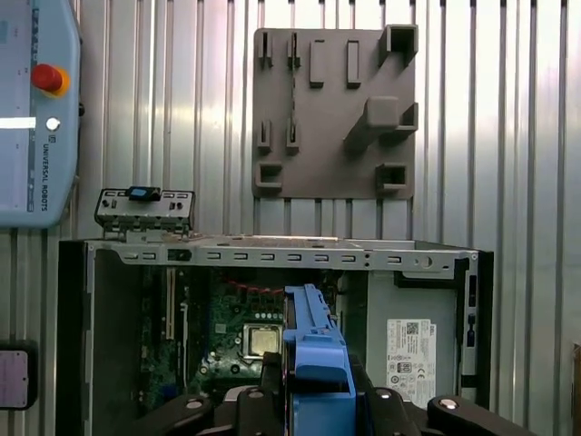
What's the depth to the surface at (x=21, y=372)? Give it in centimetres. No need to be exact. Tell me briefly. The scene depth at the surface at (x=21, y=372) is 45 cm.
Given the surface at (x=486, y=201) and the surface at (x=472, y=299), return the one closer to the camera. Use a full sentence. Of the surface at (x=486, y=201) and the surface at (x=472, y=299), the lower depth value goes to the surface at (x=472, y=299).
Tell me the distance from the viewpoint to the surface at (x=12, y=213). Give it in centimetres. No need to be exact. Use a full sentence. The surface at (x=12, y=213) appears at a camera distance of 43 cm.
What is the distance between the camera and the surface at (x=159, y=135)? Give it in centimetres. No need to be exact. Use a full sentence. Relative to the camera, the surface at (x=159, y=135) sits at a depth of 46 cm.
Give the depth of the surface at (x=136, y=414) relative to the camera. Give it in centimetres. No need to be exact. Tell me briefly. The surface at (x=136, y=414) sits 44 cm from the camera.
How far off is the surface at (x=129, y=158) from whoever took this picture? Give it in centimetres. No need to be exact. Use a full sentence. The surface at (x=129, y=158) appears at a camera distance of 46 cm.
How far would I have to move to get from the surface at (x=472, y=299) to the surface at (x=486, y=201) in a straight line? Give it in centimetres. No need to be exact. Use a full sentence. From the surface at (x=472, y=299) to the surface at (x=486, y=201) it is 22 cm.
